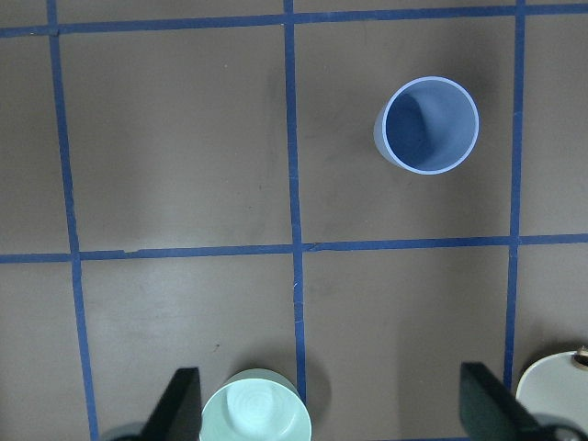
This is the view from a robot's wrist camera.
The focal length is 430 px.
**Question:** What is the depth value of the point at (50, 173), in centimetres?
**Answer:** Around 45.5 cm.

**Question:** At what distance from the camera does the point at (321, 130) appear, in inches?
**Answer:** Around 17.6 in.

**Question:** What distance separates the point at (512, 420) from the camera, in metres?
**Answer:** Around 0.110 m.

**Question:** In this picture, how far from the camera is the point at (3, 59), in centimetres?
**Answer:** Around 43.8 cm.

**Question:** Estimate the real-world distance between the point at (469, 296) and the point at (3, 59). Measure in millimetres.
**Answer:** Around 556 mm.

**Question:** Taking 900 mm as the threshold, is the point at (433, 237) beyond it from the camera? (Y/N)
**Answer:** N.

